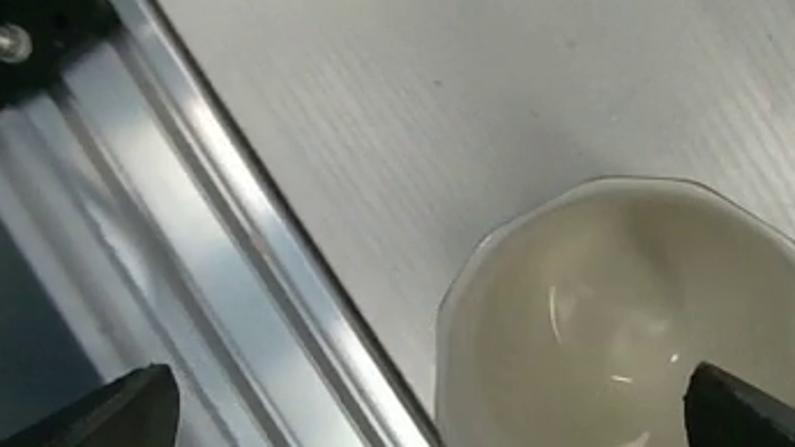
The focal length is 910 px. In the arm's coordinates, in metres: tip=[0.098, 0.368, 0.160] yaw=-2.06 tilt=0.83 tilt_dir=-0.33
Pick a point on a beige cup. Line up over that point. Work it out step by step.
Beige cup: at (581, 316)
Going straight down, the gripper lands at: (464, 323)
Offset right in the image ≈ 0.023 m
Offset up in the image ≈ -0.011 m
Image right, in the arm's axes = (cos(yaw), sin(yaw)) = (cos(-2.06), sin(-2.06)) = (-0.470, -0.883)
Image up, in the arm's axes = (-sin(yaw), cos(yaw)) = (0.883, -0.470)
Move = offset right · image right + offset up · image up = 0.023 · (-0.470, -0.883) + (-0.011) · (0.883, -0.470) = (-0.021, -0.015) m
Goal = tip + move = (0.098, 0.368) + (-0.021, -0.015) = (0.077, 0.353) m
Length of the move = √((-0.021)² + (-0.015)²) = 0.026 m
Lined up to begin with (within 0.02 m)? 0.026 ≥ 0.02, so no
